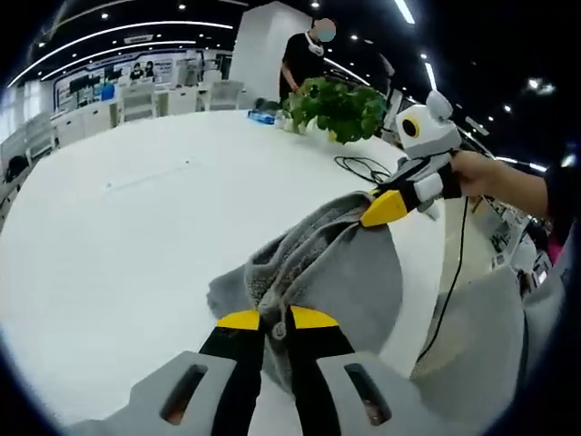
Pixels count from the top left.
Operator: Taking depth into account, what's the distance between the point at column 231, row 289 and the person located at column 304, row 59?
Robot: about 176.2 cm
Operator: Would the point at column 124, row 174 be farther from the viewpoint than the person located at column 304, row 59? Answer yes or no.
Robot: no
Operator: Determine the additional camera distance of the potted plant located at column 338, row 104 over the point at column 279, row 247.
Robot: about 41.8 cm
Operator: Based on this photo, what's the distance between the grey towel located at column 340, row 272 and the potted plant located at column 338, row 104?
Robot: about 62.8 cm
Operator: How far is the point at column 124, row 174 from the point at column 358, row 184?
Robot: about 62.1 cm
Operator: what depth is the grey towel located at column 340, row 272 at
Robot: about 14.5 cm
